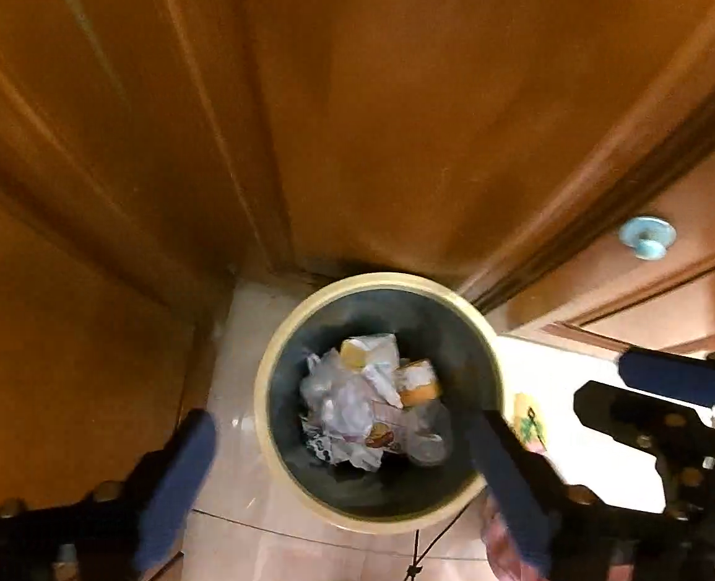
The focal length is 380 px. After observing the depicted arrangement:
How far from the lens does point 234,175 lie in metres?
0.270

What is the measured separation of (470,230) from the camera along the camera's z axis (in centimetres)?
26.9

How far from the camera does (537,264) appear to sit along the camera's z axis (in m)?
0.284

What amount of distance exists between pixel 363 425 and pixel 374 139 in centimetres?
35.0

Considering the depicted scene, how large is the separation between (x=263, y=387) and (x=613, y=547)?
0.295 meters

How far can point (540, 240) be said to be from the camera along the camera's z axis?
0.253 metres

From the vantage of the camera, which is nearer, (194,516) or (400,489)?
(400,489)

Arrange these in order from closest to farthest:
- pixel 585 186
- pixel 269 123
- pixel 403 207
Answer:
1. pixel 585 186
2. pixel 269 123
3. pixel 403 207

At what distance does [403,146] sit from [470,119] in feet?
0.147

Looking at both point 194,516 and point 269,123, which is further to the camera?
point 194,516

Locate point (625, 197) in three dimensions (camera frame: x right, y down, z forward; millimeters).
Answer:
(154, -55, 175)

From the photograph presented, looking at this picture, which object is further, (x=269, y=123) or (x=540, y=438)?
(x=540, y=438)

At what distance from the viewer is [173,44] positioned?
0.489ft

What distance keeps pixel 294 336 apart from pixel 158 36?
27.7 cm

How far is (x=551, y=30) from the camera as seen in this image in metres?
0.105

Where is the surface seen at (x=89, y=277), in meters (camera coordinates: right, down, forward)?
(-0.169, -0.011, 0.199)

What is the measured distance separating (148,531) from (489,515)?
572mm

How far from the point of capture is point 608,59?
105mm

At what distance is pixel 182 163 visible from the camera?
0.262 metres

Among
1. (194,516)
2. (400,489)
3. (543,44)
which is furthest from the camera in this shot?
(194,516)

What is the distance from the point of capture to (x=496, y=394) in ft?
1.126

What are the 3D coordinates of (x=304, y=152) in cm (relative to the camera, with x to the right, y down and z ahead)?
(-3.2, -8.7, 22.8)

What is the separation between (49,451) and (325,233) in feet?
0.916
